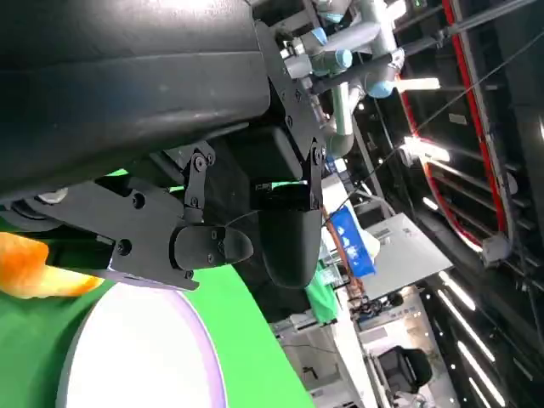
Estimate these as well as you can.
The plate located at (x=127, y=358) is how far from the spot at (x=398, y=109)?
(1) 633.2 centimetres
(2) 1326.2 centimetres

(1)

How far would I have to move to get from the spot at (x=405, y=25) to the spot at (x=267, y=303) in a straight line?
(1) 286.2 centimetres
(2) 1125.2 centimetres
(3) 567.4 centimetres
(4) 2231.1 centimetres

(3)

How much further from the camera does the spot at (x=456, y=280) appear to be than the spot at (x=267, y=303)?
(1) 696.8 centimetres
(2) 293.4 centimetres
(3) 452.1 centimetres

(3)

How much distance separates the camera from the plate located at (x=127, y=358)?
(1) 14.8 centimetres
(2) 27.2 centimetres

(2)

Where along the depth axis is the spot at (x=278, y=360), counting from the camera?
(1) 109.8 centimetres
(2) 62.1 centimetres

(2)

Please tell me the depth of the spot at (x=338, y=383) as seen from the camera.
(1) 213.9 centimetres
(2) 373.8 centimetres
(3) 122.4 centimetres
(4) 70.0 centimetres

(3)

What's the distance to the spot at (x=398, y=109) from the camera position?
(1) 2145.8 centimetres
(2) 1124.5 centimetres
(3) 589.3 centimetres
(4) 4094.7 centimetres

(3)

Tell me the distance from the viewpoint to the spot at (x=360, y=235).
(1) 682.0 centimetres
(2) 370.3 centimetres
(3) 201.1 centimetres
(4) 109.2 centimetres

(4)

